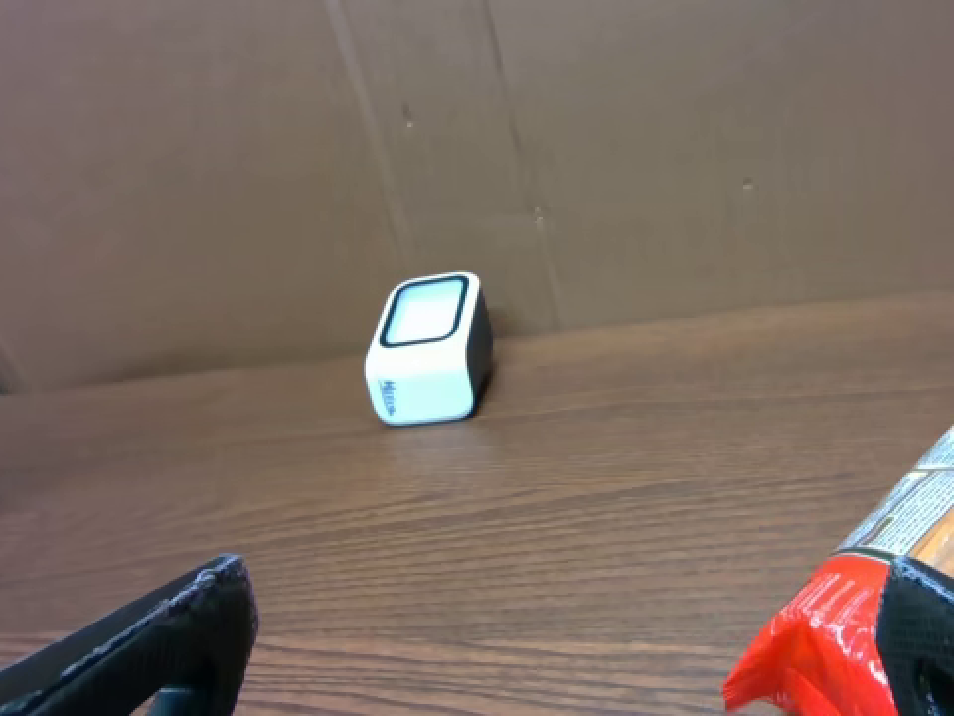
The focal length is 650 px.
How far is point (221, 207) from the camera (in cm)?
68.0
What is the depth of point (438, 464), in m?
0.482
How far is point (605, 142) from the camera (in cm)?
56.9
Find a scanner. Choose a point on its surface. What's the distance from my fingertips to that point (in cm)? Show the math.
Where the fingertips would meet: pixel (561, 592), depth ≈ 9.5 cm
Scanner: pixel (428, 353), depth ≈ 52.1 cm
Ahead = object depth - fingertip depth = 52.1 - 9.5 = 42.6 cm
Right of the fingertips ≈ -10.8 cm
Down from the fingertips ≈ -3.6 cm
Straight-line distance = √(ahead² + right² + down²) = √(42.6² + (-10.8)² + (-3.6)²) = 44.1 cm
